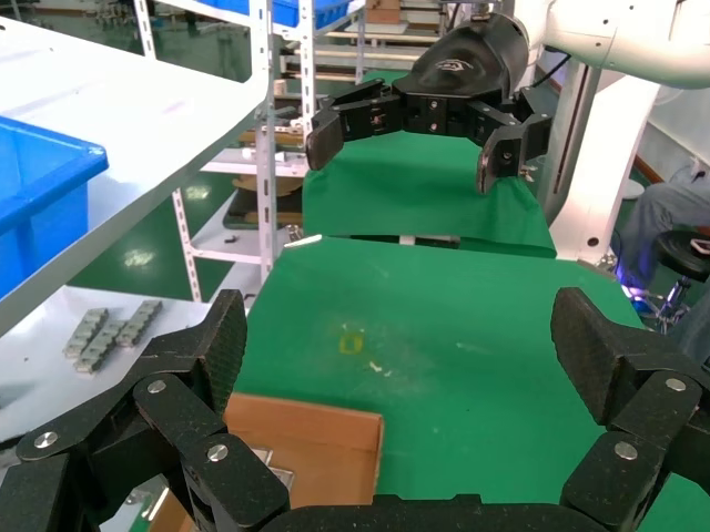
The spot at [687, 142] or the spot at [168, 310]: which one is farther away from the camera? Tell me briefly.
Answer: Probably the spot at [687, 142].
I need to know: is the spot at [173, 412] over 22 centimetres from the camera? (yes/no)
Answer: no
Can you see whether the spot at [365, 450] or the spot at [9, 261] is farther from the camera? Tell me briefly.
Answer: The spot at [365, 450] is farther.
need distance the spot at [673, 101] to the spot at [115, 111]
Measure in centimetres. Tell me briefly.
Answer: ~367.5 centimetres
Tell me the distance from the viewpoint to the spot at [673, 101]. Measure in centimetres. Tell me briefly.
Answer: I'd say 318.8 centimetres.
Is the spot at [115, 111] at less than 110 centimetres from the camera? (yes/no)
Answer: yes
